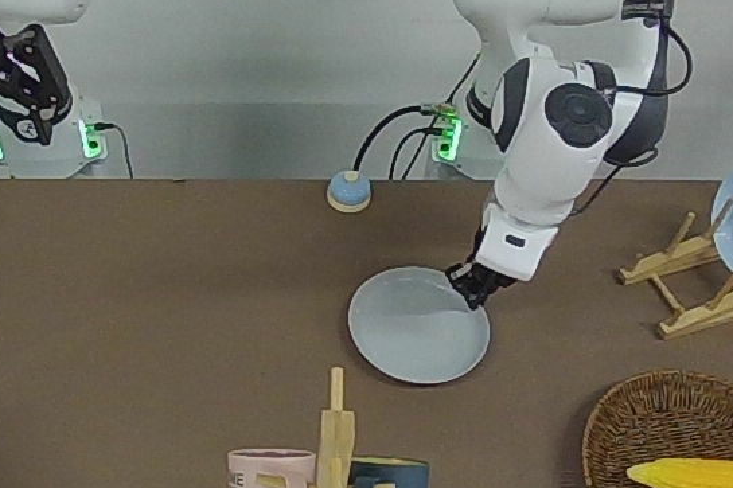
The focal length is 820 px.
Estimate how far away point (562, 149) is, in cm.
80.6
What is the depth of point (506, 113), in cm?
87.8
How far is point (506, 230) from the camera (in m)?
0.91
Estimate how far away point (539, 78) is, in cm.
86.2
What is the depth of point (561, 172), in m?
0.82
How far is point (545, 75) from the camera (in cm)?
86.1
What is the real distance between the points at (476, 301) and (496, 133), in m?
0.26
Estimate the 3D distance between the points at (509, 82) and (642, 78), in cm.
13.9
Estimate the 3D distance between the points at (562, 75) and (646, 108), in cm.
10.1
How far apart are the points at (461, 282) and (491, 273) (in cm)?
3.7
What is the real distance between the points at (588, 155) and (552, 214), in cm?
9.1
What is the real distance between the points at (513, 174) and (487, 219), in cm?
6.8
